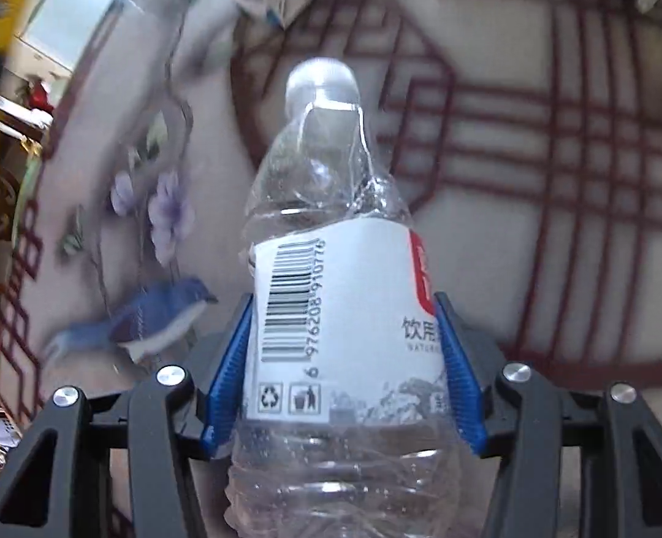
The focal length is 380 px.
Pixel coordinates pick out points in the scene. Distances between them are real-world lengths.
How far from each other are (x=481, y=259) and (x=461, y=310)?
0.021 m

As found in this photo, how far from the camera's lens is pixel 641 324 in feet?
0.357

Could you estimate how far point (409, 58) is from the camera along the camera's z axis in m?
0.154

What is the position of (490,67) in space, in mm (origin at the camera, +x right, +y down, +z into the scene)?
(72, -88, 139)

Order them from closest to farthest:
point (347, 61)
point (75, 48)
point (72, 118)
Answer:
1. point (347, 61)
2. point (72, 118)
3. point (75, 48)

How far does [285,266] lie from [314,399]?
0.114 ft

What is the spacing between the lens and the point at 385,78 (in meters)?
0.158

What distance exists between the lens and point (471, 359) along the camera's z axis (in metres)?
0.083

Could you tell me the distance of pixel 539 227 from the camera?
12.8 cm

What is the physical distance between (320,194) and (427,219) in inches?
2.34

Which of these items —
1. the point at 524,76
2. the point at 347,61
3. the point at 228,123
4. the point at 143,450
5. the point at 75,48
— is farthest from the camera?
the point at 75,48

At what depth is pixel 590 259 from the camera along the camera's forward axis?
119 millimetres

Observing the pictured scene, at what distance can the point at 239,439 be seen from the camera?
3.23 inches

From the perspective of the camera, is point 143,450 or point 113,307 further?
point 113,307

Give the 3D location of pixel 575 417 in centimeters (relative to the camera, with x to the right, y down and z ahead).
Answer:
(5.2, 3.5, 6.5)

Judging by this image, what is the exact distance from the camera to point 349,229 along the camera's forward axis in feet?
0.315

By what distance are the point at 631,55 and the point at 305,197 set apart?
0.166 metres

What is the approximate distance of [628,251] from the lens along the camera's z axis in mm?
113

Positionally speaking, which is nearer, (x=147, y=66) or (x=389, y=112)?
(x=389, y=112)

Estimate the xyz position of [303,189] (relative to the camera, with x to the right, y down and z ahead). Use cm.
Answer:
(-0.8, -2.2, 10.4)

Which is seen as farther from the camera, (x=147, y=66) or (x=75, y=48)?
(x=75, y=48)

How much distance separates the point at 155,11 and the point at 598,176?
1.124 feet
